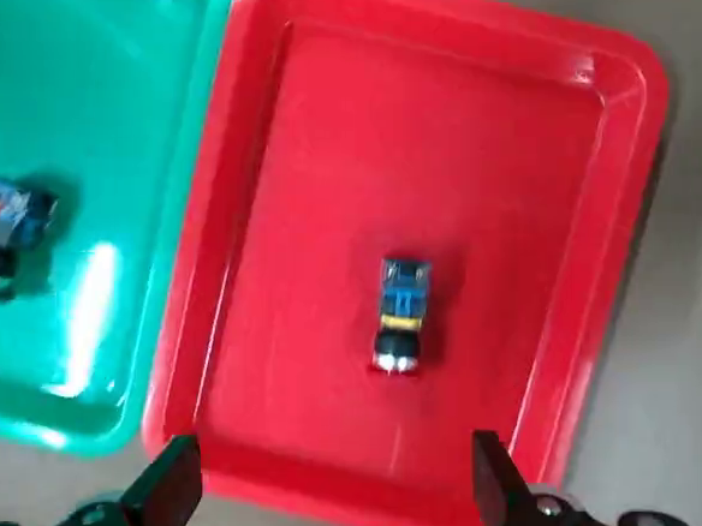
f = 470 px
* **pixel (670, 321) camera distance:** 11.9 in.
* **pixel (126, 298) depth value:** 12.5 in.
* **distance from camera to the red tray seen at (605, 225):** 10.8 in.
